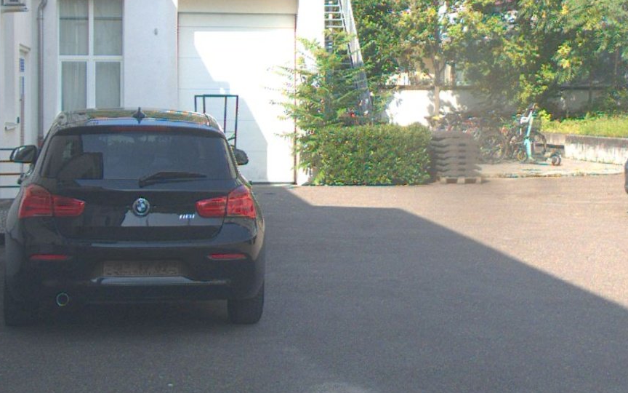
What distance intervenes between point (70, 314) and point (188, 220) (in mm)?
1002

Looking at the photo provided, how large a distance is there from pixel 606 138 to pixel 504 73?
6.39 meters

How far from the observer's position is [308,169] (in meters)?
23.8

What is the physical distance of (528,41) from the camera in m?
31.7

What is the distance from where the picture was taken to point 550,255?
12033 millimetres

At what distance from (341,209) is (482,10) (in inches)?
649

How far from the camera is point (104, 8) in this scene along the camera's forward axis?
931 inches

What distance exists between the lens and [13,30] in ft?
64.7

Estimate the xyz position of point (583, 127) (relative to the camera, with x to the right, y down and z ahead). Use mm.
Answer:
(6749, -1643, 29260)

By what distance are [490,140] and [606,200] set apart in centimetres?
822

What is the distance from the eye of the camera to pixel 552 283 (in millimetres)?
10175

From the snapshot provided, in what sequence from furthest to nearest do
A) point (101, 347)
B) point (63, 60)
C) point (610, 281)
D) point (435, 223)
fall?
1. point (63, 60)
2. point (435, 223)
3. point (610, 281)
4. point (101, 347)

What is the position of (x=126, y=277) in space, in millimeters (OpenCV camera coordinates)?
(-1169, 482, 7443)

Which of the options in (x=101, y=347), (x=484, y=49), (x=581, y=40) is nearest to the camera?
(x=101, y=347)

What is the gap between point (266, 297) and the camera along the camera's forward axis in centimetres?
815

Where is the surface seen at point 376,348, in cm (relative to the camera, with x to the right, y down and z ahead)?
(40, 93, 768)

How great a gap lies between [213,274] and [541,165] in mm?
19178

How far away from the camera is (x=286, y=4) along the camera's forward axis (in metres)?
24.2

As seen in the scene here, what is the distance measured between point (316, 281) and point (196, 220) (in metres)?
2.75

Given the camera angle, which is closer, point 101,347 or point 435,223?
point 101,347

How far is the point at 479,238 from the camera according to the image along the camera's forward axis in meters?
13.4

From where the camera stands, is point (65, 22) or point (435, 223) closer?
point (435, 223)

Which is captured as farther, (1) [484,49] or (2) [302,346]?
(1) [484,49]
